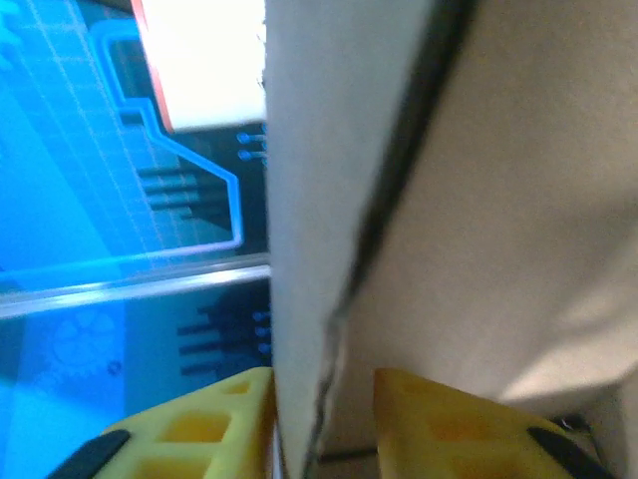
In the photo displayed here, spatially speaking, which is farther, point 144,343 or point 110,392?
point 144,343

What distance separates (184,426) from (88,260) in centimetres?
83.8

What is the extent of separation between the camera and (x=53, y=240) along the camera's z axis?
0.708 meters

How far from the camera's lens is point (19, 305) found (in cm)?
79.8

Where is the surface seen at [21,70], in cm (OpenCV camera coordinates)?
(-35.0, -20.2, 45.2)

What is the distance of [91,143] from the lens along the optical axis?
55.6cm

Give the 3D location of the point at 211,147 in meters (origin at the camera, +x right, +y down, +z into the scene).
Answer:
(-0.171, -0.151, 0.613)

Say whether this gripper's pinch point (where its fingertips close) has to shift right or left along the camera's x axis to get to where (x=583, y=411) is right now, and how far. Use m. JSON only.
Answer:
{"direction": "right", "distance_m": 0.139}

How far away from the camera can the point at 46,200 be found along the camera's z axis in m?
0.626

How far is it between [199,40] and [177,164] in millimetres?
436

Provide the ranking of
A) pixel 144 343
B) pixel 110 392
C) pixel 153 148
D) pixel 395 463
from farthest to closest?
pixel 144 343
pixel 110 392
pixel 153 148
pixel 395 463

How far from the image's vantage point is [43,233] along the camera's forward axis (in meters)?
0.685

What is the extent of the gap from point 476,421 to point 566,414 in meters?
0.191

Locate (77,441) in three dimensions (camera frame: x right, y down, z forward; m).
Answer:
(-0.439, 0.357, 0.697)

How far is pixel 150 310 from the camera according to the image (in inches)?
33.23

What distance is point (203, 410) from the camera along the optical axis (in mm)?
71

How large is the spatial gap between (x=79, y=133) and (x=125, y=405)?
50.5 centimetres

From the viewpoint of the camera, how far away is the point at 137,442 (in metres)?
0.061

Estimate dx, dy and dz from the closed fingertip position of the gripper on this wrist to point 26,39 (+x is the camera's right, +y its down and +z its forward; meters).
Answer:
(-0.325, -0.259, 0.333)

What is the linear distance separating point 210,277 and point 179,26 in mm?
719

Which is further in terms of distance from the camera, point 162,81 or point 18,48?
point 18,48

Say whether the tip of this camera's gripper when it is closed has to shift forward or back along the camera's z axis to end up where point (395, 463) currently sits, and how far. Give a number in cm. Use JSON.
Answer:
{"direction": "back", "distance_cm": 2.3}

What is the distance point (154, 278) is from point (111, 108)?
440 mm

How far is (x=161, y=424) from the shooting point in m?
0.066

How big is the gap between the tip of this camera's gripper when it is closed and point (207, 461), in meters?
0.040

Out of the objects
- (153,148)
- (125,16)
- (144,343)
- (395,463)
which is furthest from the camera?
(144,343)
